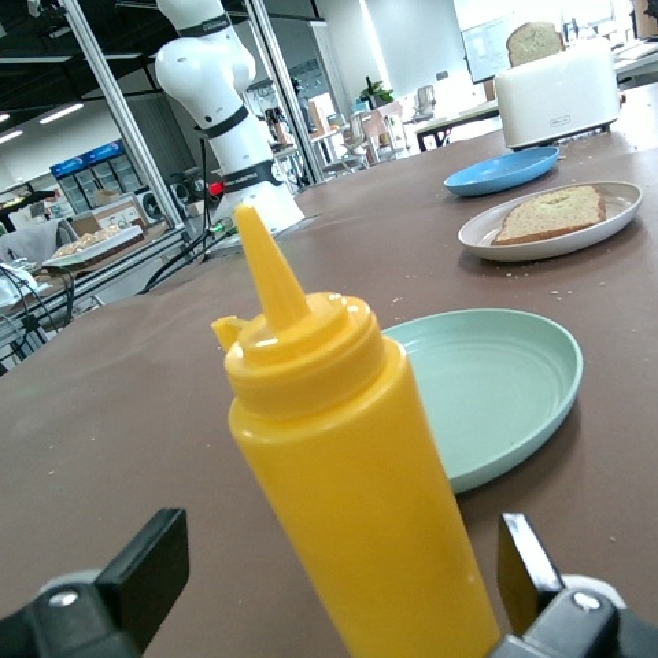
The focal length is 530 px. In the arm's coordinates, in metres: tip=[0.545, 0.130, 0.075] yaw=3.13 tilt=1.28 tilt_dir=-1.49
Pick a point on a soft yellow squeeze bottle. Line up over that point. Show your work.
Soft yellow squeeze bottle: at (329, 425)
Spot straight below the gripper: below the image
Error right in the image ≈ 0.017 m
Error up in the image ≈ -0.031 m (measured parallel to the ground, though from here the point appears above the landing spot)
Image right, in the arm's axes = (cos(yaw), sin(yaw)) = (cos(3.13), sin(3.13)) = (-1.000, 0.012)
Image up, in the arm's axes = (-sin(yaw), cos(yaw)) = (-0.012, -1.000)
Move = error right × image right + error up × image up = 0.017 × (-1.000, 0.012) + (-0.031) × (-0.012, -1.000) = (-0.017, 0.031) m
New position = tip + move = (0.545, 0.130) + (-0.017, 0.031) = (0.528, 0.161) m
Length of the move = √((-0.017)² + 0.031²) = 0.035 m
Already lined up (within 0.02 m)? 0.035 ≥ 0.02, so no
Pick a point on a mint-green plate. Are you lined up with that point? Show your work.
Mint-green plate: at (496, 370)
Spot straight below the gripper: below the image
Error right in the image ≈ 0.070 m
Error up in the image ≈ 0.191 m
Image right, in the arm's axes = (cos(yaw), sin(yaw)) = (cos(3.13), sin(3.13)) = (-1.000, 0.012)
Image up, in the arm's axes = (-sin(yaw), cos(yaw)) = (-0.012, -1.000)
Move = error right × image right + error up × image up = 0.070 × (-1.000, 0.012) + 0.191 × (-0.012, -1.000) = (-0.072, -0.190) m
New position = tip + move = (0.545, 0.130) + (-0.072, -0.190) = (0.473, -0.060) m
Length of the move = √((-0.072)² + (-0.190)²) = 0.203 m
Lined up (within 0.02 m)? 0.203 ≥ 0.02, so no
